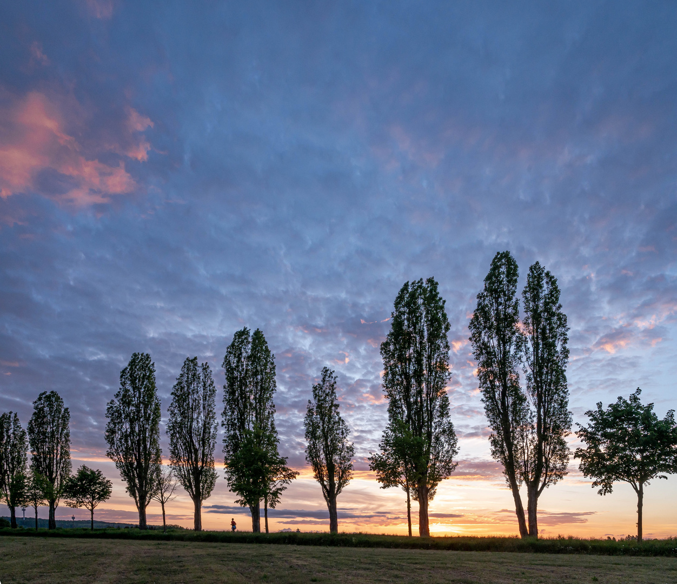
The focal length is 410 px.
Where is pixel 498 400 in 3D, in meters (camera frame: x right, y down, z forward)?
(13.74, 9.29, 35.03)

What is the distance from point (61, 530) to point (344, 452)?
3514cm

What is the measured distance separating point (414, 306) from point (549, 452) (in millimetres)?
16279

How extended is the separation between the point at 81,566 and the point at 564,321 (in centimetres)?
3614

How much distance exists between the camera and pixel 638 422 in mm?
31438

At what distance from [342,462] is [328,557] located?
1983cm

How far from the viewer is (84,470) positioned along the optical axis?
2114 inches

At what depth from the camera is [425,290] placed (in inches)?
1572

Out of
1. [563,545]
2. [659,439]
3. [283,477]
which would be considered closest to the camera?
[563,545]

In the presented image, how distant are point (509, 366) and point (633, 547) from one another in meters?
14.6

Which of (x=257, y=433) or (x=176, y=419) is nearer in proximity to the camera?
(x=257, y=433)

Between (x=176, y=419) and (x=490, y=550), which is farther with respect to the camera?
(x=176, y=419)

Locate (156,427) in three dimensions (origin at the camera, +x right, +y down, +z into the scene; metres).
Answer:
(-23.10, 17.20, 51.91)

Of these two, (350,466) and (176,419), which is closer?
(350,466)

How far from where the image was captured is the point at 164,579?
15602mm

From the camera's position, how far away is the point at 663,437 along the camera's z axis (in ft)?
98.9

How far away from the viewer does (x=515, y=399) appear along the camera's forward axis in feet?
112

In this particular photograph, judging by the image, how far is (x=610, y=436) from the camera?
31.9 meters

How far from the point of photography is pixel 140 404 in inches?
2032

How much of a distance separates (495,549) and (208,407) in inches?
1370

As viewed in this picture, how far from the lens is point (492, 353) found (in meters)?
36.1

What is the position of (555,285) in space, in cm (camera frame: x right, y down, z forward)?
(1869, -58, 3528)

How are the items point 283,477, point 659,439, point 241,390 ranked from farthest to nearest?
point 241,390
point 283,477
point 659,439
